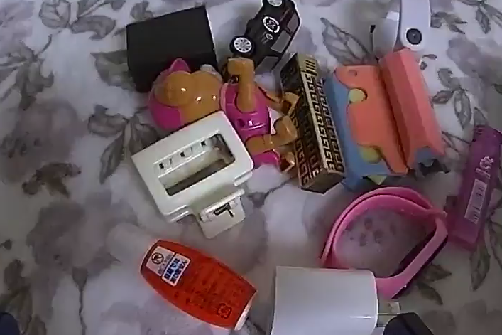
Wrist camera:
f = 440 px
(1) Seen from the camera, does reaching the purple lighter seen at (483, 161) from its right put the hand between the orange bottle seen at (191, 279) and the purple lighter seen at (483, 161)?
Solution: no
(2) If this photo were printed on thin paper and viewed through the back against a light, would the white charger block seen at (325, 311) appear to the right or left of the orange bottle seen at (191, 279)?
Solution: left
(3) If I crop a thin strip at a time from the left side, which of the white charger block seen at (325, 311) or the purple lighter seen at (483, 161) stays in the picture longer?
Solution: the purple lighter
